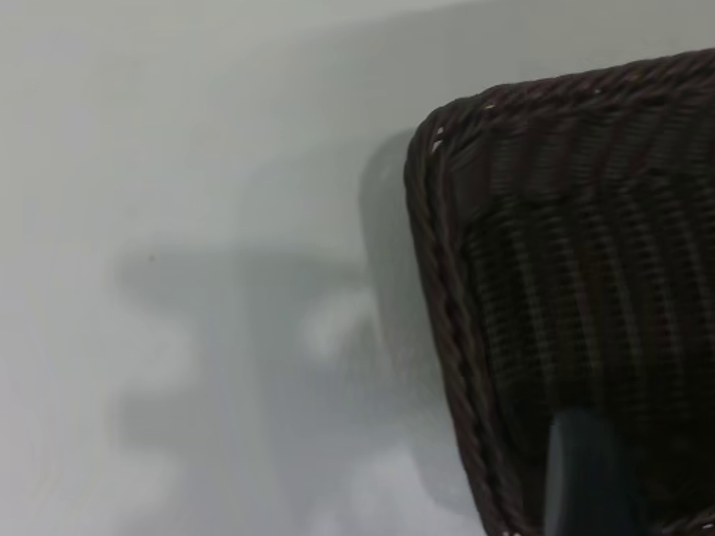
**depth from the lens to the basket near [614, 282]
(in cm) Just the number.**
43.7

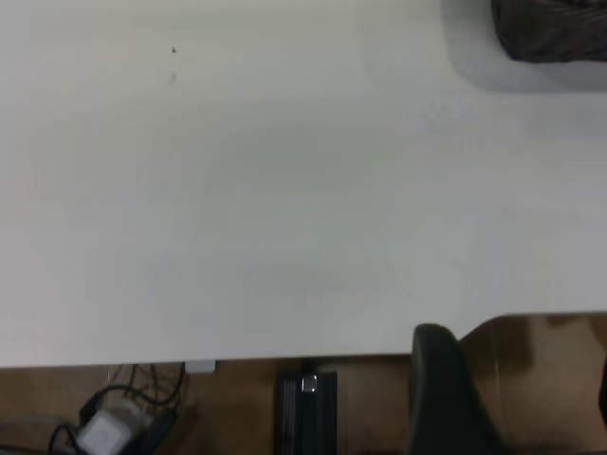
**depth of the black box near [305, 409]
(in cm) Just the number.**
115.1

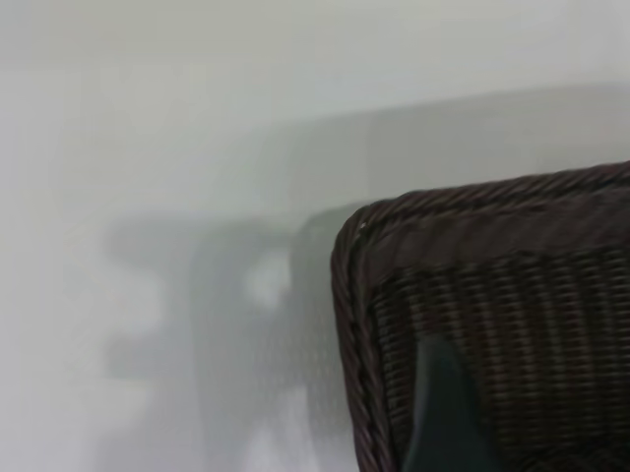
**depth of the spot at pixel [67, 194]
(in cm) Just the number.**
37.6

